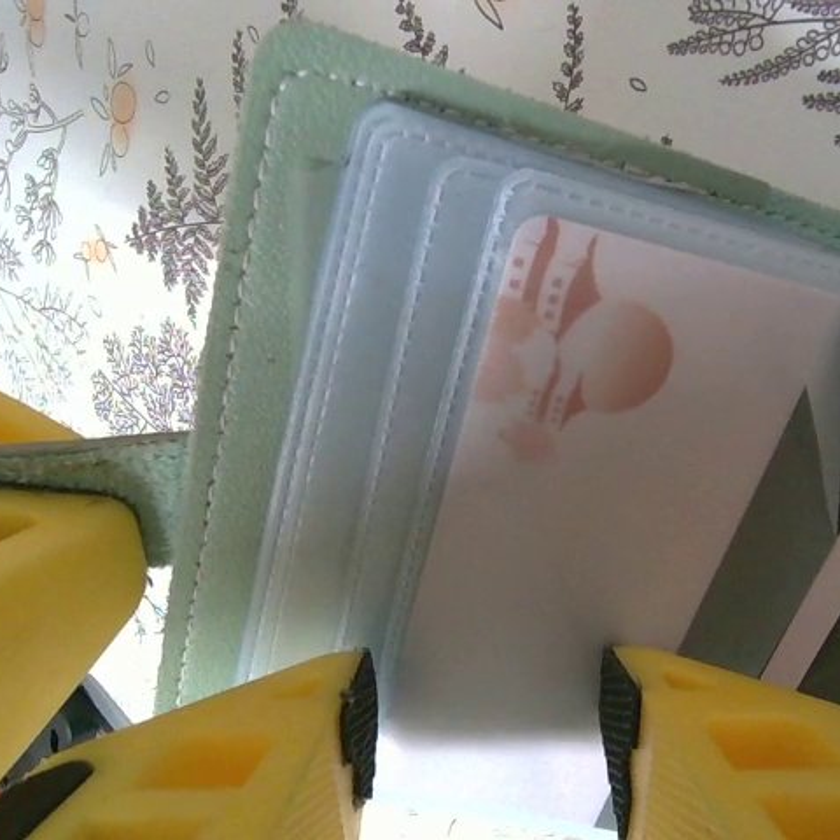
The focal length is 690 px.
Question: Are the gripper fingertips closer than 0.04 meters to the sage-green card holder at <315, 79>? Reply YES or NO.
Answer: NO

